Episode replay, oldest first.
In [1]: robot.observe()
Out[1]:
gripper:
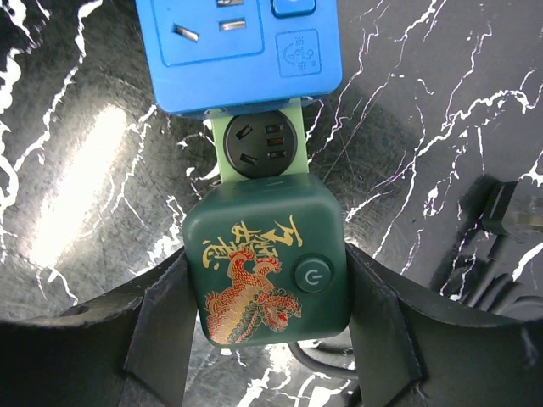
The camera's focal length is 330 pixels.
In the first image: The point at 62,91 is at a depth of 17.7 centimeters.
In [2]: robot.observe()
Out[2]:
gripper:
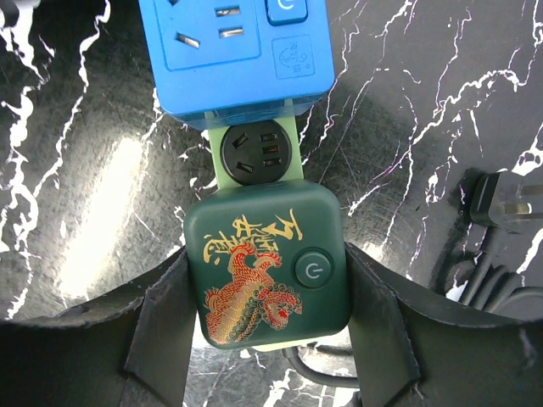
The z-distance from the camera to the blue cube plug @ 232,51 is 10.8 centimeters.
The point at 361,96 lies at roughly 20.5 centimeters from the camera.
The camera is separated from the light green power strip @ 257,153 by 16.9 centimeters.
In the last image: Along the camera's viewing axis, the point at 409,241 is 22.4 centimeters out.
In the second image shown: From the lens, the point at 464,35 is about 20.3 centimeters away.
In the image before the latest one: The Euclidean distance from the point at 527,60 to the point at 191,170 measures 21.7 centimeters.
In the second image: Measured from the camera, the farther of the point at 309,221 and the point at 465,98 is the point at 465,98.
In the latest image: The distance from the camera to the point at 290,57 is 10.8 centimeters.
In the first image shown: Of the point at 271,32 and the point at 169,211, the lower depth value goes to the point at 271,32.
